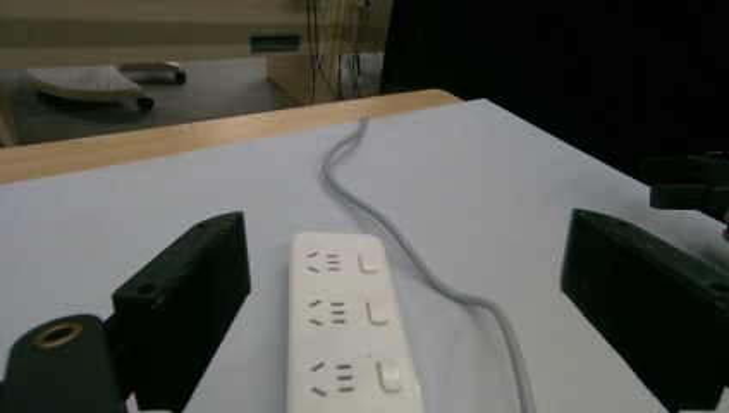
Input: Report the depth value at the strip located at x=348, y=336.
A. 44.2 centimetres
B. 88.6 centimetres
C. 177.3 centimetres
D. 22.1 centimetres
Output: D.
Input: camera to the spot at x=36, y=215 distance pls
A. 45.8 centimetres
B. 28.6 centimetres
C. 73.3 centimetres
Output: B.
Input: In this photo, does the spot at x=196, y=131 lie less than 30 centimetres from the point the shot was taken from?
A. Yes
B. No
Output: B.
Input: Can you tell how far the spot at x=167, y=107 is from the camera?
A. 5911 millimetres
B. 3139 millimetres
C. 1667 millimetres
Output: C.
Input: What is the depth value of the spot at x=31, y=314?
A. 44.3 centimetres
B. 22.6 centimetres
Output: B.
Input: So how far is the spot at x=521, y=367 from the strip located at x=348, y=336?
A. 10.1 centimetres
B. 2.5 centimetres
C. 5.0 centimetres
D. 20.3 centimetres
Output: A.
